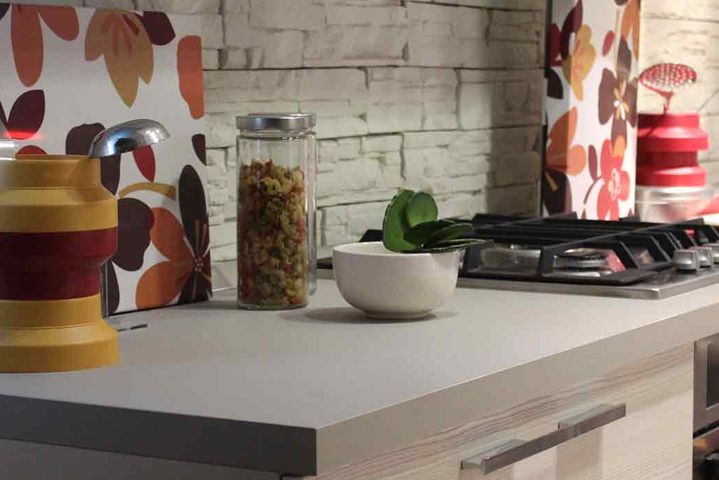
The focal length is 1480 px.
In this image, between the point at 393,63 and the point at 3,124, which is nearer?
the point at 3,124

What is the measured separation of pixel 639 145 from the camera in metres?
3.24

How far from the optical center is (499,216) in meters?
2.59

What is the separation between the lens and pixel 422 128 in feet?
8.59

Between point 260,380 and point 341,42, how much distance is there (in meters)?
1.05

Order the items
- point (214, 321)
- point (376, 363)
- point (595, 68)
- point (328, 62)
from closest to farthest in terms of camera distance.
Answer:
point (376, 363)
point (214, 321)
point (328, 62)
point (595, 68)

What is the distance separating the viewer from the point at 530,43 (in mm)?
2917

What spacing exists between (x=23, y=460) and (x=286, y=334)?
1.50 ft

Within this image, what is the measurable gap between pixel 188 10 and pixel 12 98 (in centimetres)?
41

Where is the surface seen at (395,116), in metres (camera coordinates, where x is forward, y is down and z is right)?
(2.55, -0.21, 0.06)

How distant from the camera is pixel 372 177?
250 centimetres

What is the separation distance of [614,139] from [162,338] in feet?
5.05

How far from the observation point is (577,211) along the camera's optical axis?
2906mm

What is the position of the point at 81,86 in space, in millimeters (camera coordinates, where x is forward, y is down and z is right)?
(1869, -192, -349)

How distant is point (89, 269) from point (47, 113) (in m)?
0.32

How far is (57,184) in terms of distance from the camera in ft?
5.11

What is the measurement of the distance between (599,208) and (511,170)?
0.75 feet

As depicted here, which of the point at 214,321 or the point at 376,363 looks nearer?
the point at 376,363

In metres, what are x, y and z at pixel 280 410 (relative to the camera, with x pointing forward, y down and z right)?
(1.30, 0.15, -0.07)

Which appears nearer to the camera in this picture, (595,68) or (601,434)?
(601,434)

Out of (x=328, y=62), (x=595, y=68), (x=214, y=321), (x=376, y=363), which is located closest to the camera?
(x=376, y=363)

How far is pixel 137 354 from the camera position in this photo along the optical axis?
1618 mm

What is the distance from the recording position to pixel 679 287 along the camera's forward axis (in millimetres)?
2054
